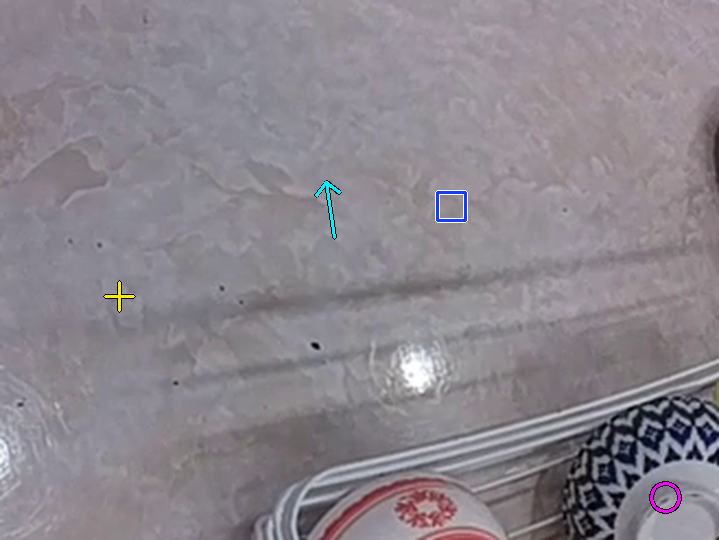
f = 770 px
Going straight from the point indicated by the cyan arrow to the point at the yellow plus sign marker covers 14 cm.
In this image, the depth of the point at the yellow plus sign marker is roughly 37 cm.
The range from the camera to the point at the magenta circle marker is 34 cm.
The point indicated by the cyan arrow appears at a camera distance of 44 cm.
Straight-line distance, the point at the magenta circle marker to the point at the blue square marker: 22 cm.
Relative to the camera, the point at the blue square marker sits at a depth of 48 cm.
